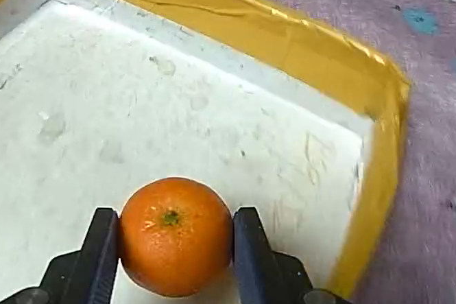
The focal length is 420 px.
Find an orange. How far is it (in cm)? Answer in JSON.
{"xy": [175, 236], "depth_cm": 10.1}
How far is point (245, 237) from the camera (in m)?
0.098
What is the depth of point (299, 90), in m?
0.173
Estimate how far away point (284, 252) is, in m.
0.144
